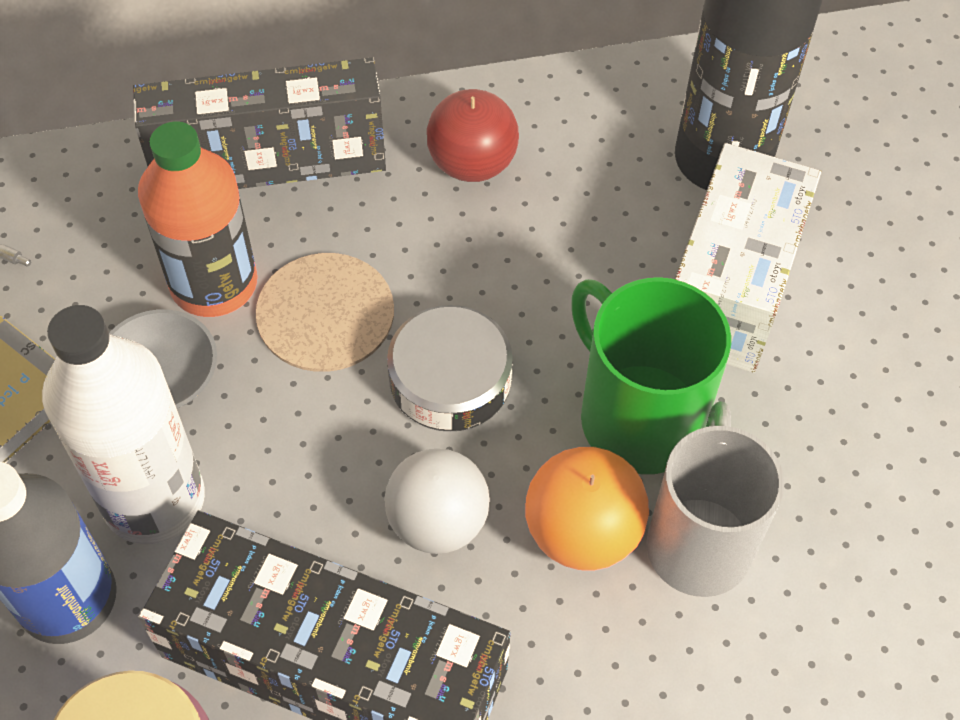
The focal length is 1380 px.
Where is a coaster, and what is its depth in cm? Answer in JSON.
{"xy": [325, 312], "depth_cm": 98.7}
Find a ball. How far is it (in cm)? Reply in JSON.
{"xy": [437, 501], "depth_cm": 84.7}
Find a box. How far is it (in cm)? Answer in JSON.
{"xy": [748, 242], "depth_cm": 92.9}
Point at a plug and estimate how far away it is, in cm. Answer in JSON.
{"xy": [13, 255], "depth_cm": 100.2}
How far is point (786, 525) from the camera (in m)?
0.910
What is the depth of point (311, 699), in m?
0.800
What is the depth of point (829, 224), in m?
1.035
